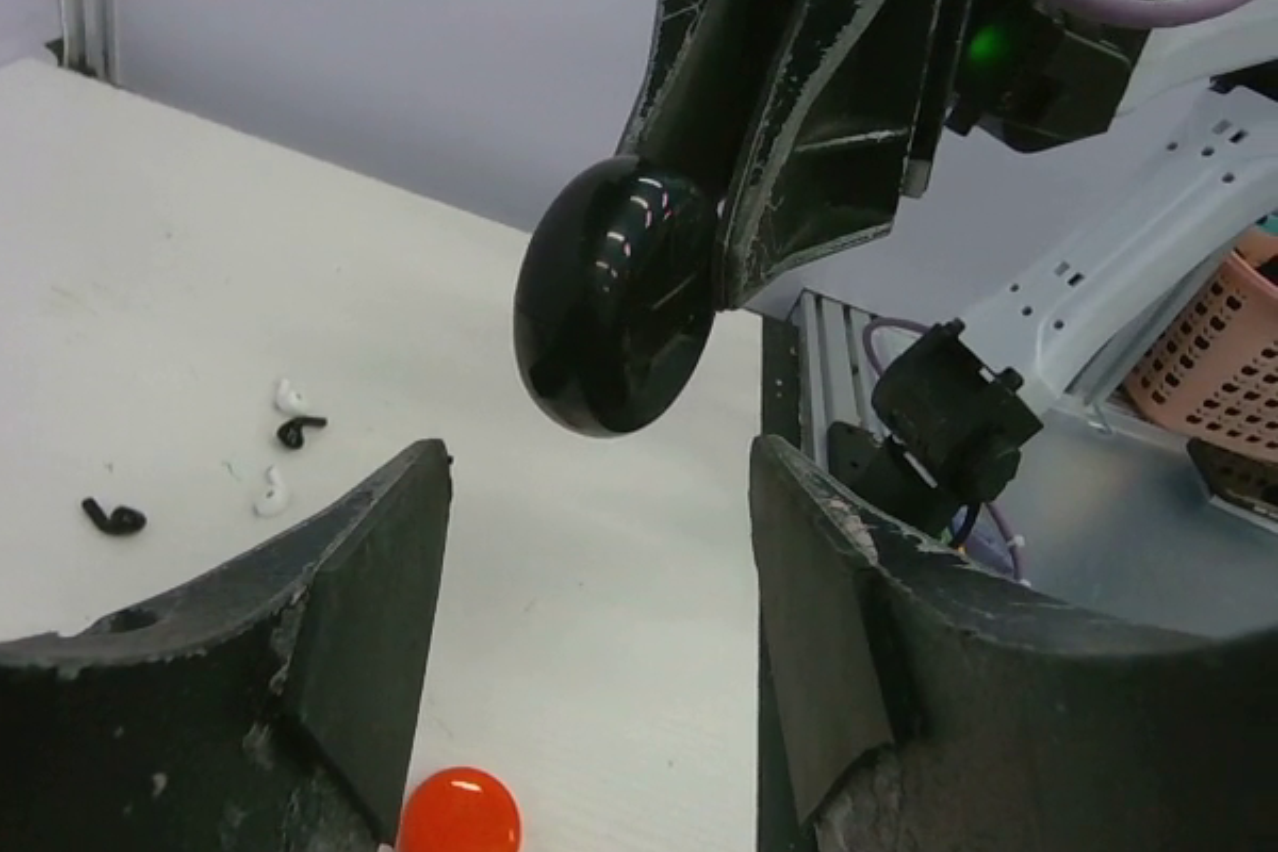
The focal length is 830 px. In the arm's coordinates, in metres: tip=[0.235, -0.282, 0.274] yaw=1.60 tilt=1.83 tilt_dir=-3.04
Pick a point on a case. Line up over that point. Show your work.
Case: at (614, 322)
Going straight down, the gripper lands at: (596, 452)
Gap right in the picture ≈ -0.004 m
Gap up in the picture ≈ -0.001 m
Picture right, in the arm's axes = (cos(yaw), sin(yaw)) = (cos(1.60), sin(1.60)) = (-0.029, 1.000)
Picture up, in the arm's axes = (-sin(yaw), cos(yaw)) = (-1.000, -0.029)
Move = gap right * picture right + gap up * picture up = -0.004 * (-0.029, 1.000) + (-0.001) * (-1.000, -0.029) = (0.001, -0.004) m
Goal = tip + move = (0.235, -0.282) + (0.001, -0.004) = (0.236, -0.286) m
Distance to move = sqrt(0.001^2 + (-0.004)^2) = 0.004 m
Lined up before the move (within 0.02 m)? 0.004 < 0.02, so yes
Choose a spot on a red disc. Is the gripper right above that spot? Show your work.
Red disc: at (459, 818)
Going straight down, the gripper lands at: (596, 452)
Gap right in the picture ≈ 0.005 m (measured parallel to the ground, though from here the point appears left of the landing spot)
Gap up in the picture ≈ 0.050 m (measured parallel to the ground, though from here the point appears below the landing spot)
Picture right, in the arm's axes = (cos(yaw), sin(yaw)) = (cos(1.60), sin(1.60)) = (-0.029, 1.000)
Picture up, in the arm's axes = (-sin(yaw), cos(yaw)) = (-1.000, -0.029)
Move = gap right * picture right + gap up * picture up = 0.005 * (-0.029, 1.000) + 0.050 * (-1.000, -0.029) = (-0.050, 0.004) m
Goal = tip + move = (0.235, -0.282) + (-0.050, 0.004) = (0.185, -0.278) m
Distance to move = sqrt((-0.050)^2 + 0.004^2) = 0.050 m
Lined up (within 0.02 m)? 0.050 >= 0.02, so no
